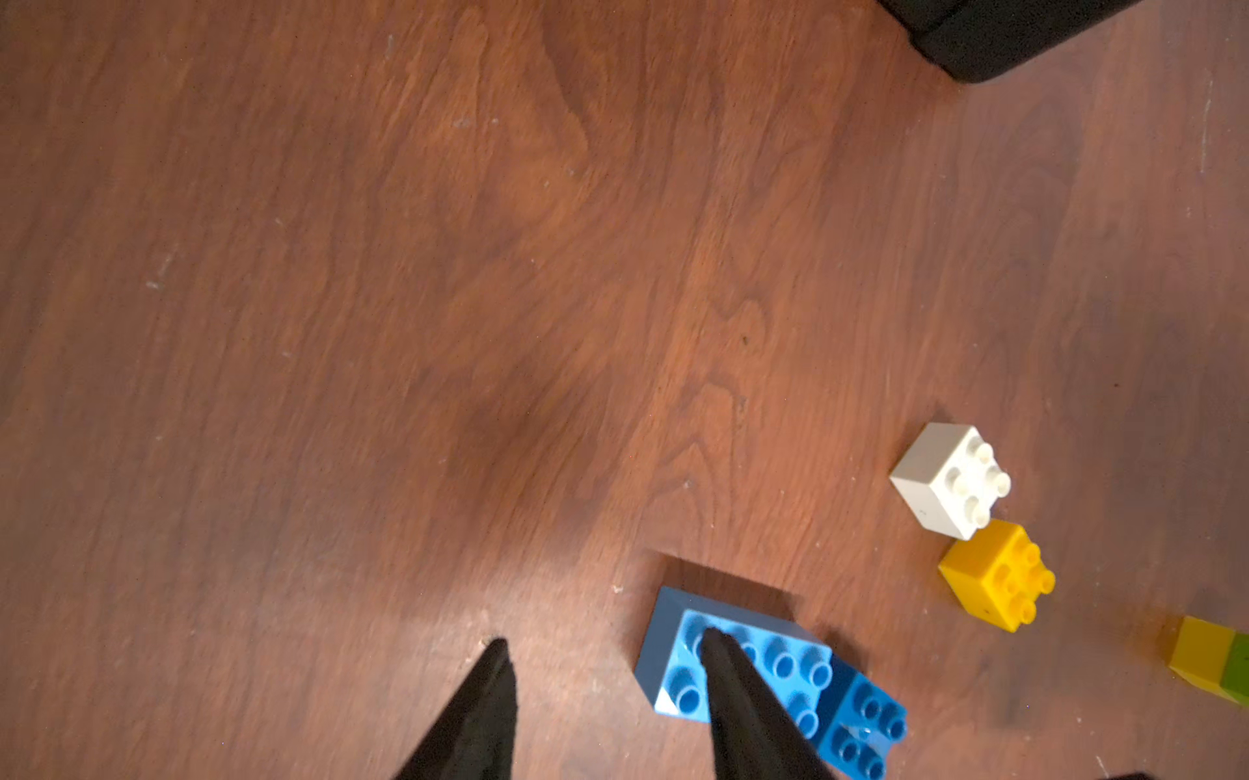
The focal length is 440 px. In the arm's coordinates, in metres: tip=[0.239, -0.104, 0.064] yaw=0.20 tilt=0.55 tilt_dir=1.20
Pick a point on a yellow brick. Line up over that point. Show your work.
Yellow brick: at (995, 572)
Where the gripper would land: (569, 552)
Gap right in the image ≈ 0.174 m
Gap up in the image ≈ -0.020 m
Image right, in the arm's axes = (cos(yaw), sin(yaw)) = (cos(0.20), sin(0.20)) = (0.980, 0.199)
Image up, in the arm's axes = (-sin(yaw), cos(yaw)) = (-0.199, 0.980)
Move = gap right * image right + gap up * image up = 0.174 * (0.980, 0.199) + (-0.020) * (-0.199, 0.980) = (0.174, 0.015) m
Target = tip + move = (0.239, -0.104) + (0.174, 0.015) = (0.413, -0.089) m
Distance to move = sqrt(0.174^2 + 0.015^2) = 0.175 m
Lined up to begin with (within 0.02 m)? 0.175 >= 0.02, so no
